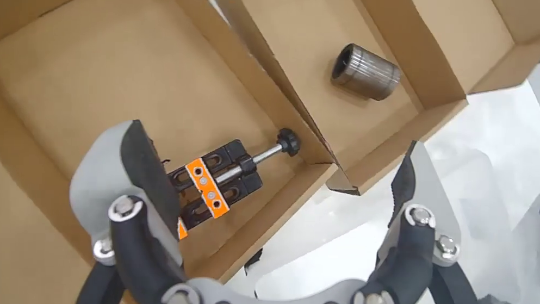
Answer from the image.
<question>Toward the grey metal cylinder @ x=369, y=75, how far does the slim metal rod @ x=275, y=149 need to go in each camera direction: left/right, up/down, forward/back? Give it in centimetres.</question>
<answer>right 11.3, then up 8.7, then forward 2.9</answer>
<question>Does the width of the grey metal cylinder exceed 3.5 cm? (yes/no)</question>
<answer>yes</answer>
